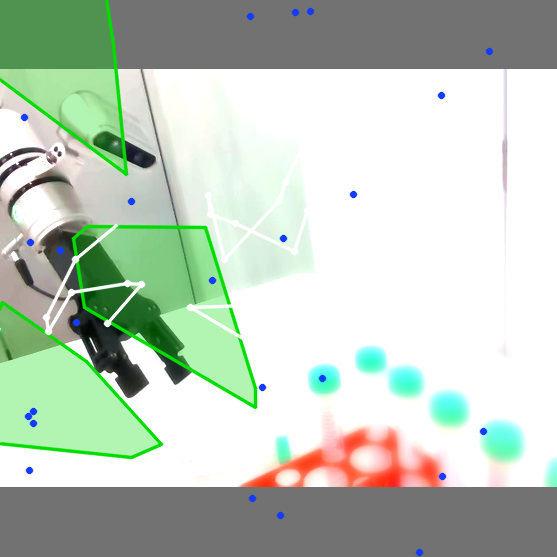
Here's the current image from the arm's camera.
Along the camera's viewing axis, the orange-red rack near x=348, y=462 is 14.3 in out.
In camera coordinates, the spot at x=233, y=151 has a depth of 53.8 in.
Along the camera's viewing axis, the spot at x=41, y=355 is 30.2 in out.
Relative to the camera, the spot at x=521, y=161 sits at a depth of 19.7 in.
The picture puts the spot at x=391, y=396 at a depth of 20.4 in.
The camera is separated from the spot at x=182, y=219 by 78.2 in.
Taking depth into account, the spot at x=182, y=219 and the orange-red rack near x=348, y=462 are 67.6 in apart.
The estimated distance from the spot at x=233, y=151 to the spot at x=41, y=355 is 30.5 in.
